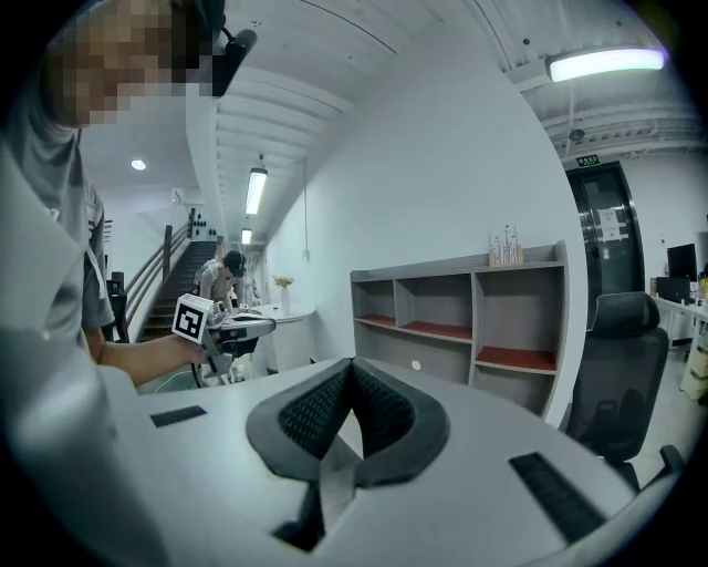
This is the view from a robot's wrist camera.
- Is pixel (x=410, y=165) farther from the camera than pixel (x=279, y=321), or is it the other way around?
- pixel (x=279, y=321)
- Is pixel (x=211, y=331) farther from the camera than pixel (x=345, y=131), or is it the other way around?
- pixel (x=345, y=131)
- Is pixel (x=344, y=137) farther from the camera than pixel (x=428, y=327), or is it the other way around?
- pixel (x=344, y=137)
- Tell me the distance from the viewpoint to pixel (x=321, y=198). In m, please.
- ~1.412 metres
- Calculate the distance from pixel (x=344, y=137) to pixel (x=211, y=331). In m, please.
- ~1.533 metres
